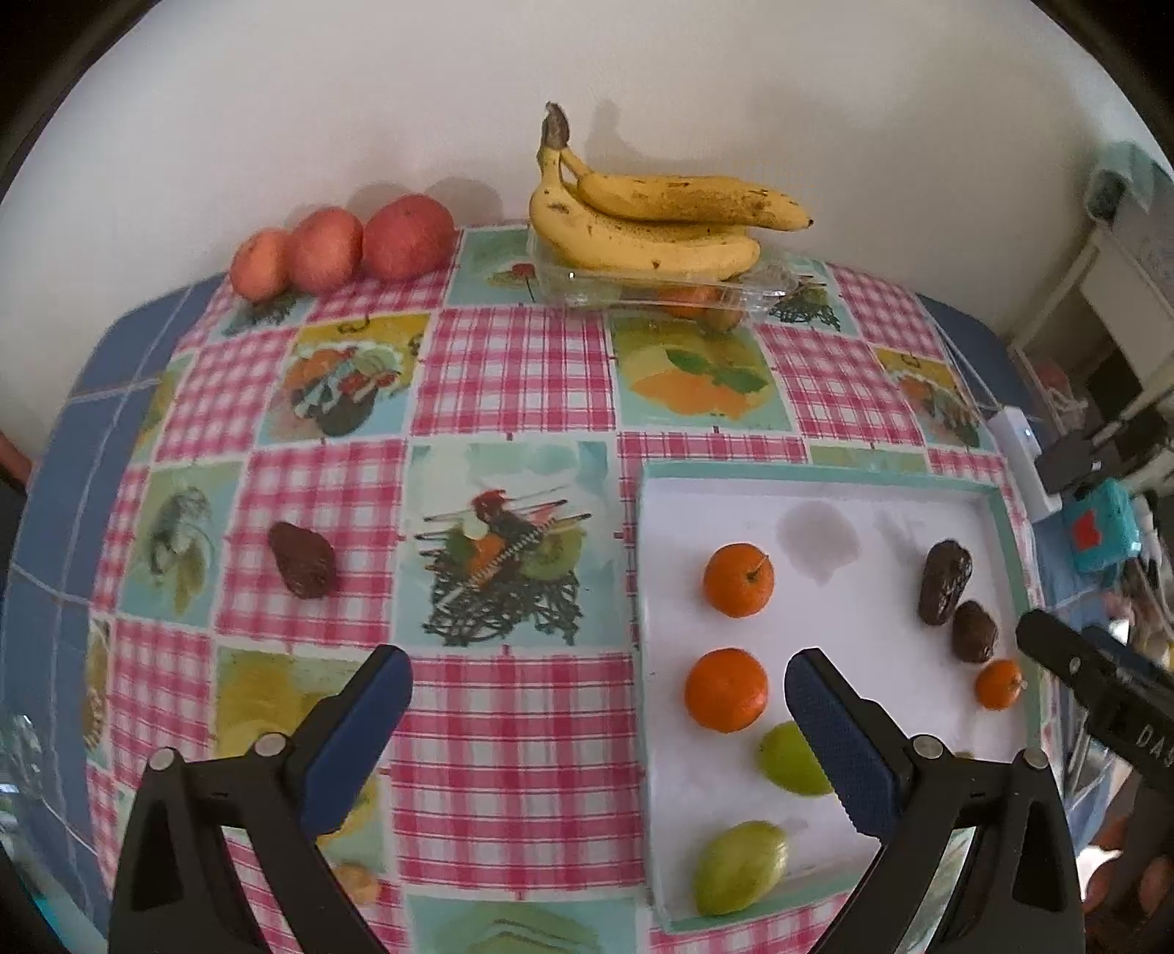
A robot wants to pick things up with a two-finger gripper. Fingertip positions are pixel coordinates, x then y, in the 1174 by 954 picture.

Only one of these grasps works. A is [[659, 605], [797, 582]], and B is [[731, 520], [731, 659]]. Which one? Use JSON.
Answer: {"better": "A", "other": "blocked"}

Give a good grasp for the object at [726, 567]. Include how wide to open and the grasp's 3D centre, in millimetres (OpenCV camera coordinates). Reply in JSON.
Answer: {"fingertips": [[699, 541], [762, 633]], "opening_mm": 58, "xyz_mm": [69, 36, 220]}

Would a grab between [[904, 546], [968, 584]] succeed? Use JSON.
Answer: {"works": true}

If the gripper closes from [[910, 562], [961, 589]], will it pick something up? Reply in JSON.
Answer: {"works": true}

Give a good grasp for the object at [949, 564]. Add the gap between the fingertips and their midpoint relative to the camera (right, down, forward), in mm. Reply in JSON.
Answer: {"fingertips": [[930, 653], [937, 526]], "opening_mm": 89, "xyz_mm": [221, 46, 227]}

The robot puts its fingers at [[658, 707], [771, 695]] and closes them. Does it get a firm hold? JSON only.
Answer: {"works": true}

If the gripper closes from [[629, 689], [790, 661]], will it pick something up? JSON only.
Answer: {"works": false, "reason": "blocked"}

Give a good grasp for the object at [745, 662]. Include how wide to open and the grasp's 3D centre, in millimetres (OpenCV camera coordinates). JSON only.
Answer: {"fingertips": [[714, 630], [718, 754]], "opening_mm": 62, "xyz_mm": [58, 84, 199]}

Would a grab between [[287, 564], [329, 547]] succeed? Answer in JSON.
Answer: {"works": false, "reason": "too_narrow"}

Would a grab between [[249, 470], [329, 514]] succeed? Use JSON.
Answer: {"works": false, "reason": "misses"}

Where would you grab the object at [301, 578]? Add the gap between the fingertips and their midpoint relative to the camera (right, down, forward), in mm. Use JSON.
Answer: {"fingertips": [[274, 583], [346, 528]], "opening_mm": 55, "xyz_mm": [-156, 22, 210]}

